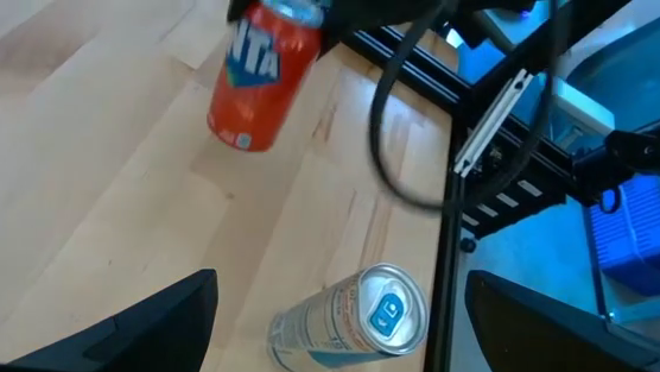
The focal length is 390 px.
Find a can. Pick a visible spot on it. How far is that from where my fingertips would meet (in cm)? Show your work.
Where the fingertips would meet: pixel (340, 285), depth ≈ 11.0 cm
Can: pixel (357, 325), depth ≈ 20.8 cm
Ahead = object depth − fingertip depth = 20.8 − 11.0 = 9.8 cm
Right of the fingertips ≈ 1.9 cm
Down from the fingertips ≈ 3.9 cm
Straight-line distance = √(ahead² + right² + down²) = √(9.8² + 1.9² + 3.9²) = 10.7 cm
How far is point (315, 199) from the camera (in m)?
0.400
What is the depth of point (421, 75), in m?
0.559
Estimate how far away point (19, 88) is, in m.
0.314
